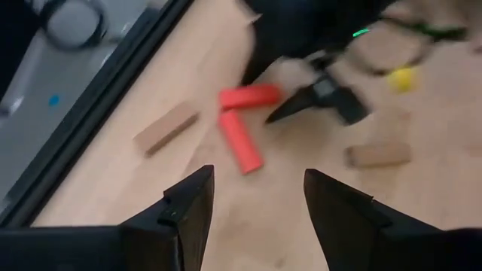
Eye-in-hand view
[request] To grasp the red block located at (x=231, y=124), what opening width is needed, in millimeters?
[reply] Close to 24 millimeters.
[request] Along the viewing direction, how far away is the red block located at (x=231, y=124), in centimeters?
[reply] Approximately 28.5 centimeters.
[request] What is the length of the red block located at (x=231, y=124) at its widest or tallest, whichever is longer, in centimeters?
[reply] I'd say 7.7 centimeters.
